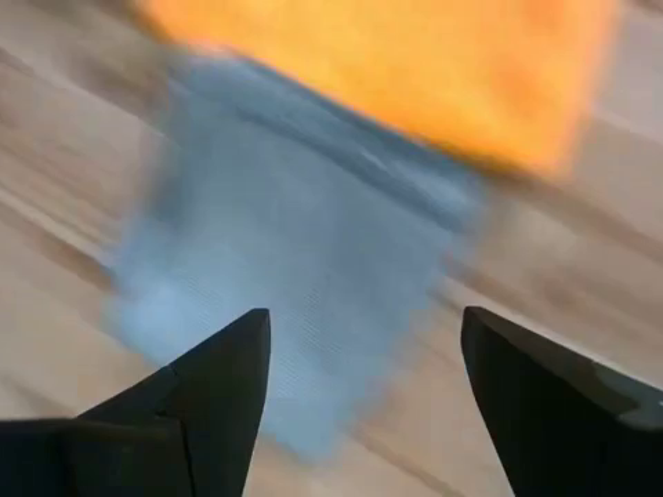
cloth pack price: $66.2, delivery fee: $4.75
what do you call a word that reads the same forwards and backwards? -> a palindrome
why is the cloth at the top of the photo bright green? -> it isn't green, the cloth at the top is orange.
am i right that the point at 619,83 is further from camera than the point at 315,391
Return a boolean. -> False
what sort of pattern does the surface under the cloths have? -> it has a wood-grain look with light and darker brown streaks.
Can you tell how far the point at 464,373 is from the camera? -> 0.204 meters
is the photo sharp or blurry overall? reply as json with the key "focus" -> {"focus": "blurry"}
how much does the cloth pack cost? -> $66.2
